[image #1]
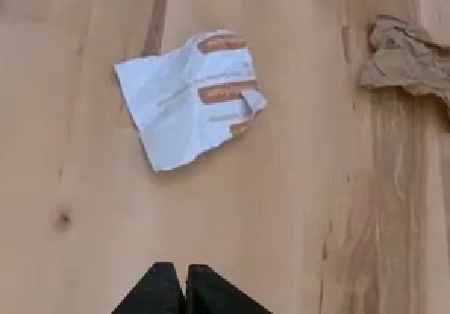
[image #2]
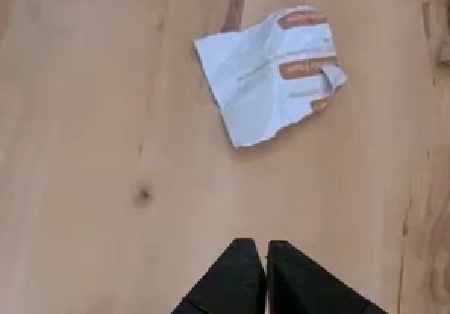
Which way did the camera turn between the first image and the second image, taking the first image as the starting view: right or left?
left
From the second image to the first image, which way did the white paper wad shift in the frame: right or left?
left
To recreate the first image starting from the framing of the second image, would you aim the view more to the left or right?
right
